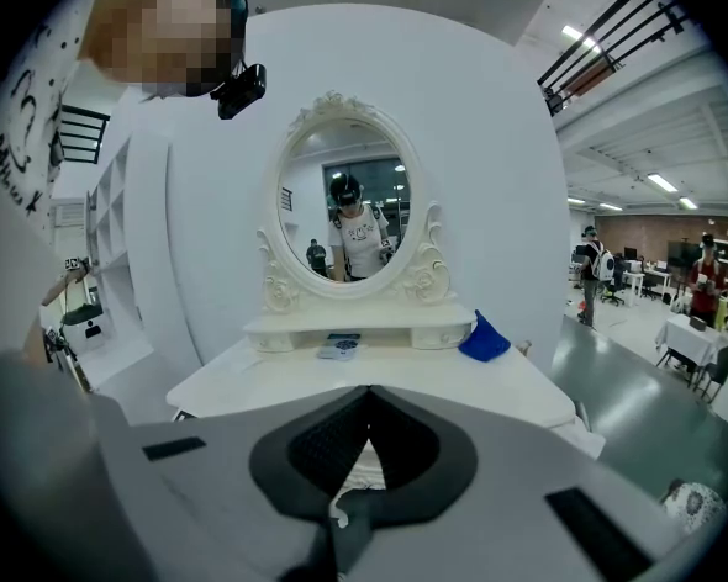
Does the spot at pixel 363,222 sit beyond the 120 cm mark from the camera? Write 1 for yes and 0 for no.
0
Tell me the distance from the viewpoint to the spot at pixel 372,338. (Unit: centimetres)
60.9 cm
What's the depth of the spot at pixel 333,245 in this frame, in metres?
0.620 m
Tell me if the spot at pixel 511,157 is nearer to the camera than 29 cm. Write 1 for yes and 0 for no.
0
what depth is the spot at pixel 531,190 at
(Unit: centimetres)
47.8 cm
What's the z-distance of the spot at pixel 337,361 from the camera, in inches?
19.8 in
